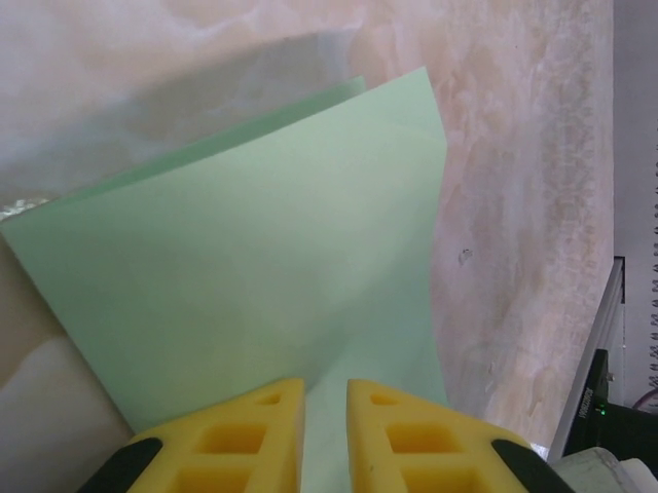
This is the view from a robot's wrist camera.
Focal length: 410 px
Prompt: How should I move, left or right, to get my gripper in line with the thin mint-green paper sheet at pixel (245, 267)? Tell me briefly.
Response: I'd say left.

Prompt: Relative to the claw's center line in the wrist camera, how far up or down is the thin mint-green paper sheet at pixel (245, 267)? Tell me briefly.
Response: Roughly 3.2 cm up.

